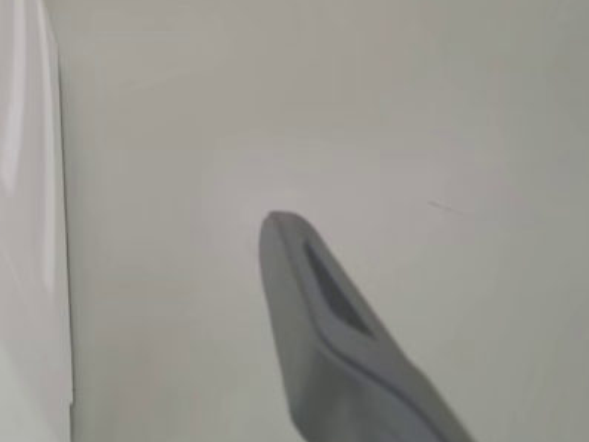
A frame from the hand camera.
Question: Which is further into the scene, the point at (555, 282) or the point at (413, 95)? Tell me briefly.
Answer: The point at (413, 95).

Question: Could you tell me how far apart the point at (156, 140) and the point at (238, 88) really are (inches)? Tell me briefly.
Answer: The distance is about 3.5 inches.

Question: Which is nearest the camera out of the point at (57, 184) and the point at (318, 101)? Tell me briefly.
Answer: Looks like the point at (57, 184).

